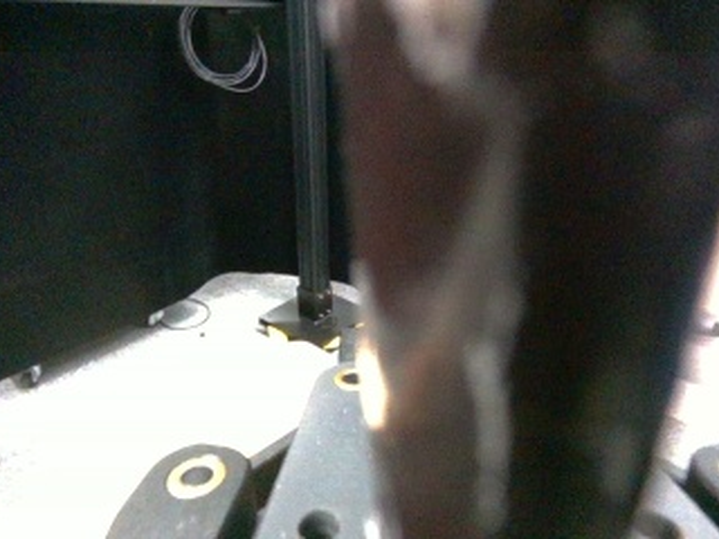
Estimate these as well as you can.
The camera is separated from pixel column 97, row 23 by four feet.
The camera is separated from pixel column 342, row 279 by six feet.
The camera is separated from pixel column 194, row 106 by five feet.
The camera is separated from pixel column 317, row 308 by six feet.
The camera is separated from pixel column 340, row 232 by six feet.
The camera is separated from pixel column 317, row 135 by five feet.
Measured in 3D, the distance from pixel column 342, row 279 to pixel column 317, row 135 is two feet.
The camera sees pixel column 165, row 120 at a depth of four feet.
